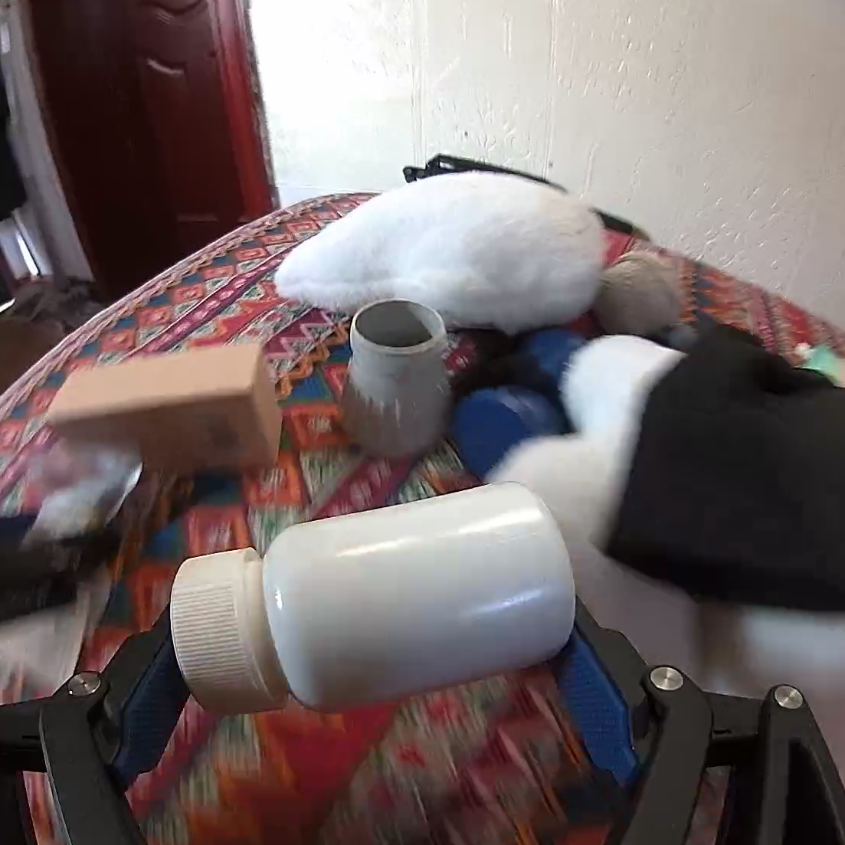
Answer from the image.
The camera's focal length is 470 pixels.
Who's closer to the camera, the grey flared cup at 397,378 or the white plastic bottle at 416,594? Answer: The white plastic bottle is nearer the lens.
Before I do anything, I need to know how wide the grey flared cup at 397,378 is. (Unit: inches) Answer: It measures about 2.1 inches.
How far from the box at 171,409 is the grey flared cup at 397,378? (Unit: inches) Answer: My estimate is 4.3 inches.
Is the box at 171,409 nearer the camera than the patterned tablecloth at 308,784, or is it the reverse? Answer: The patterned tablecloth is nearer.
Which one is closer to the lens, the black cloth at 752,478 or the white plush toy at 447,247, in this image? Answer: It looks like the black cloth is nearer.
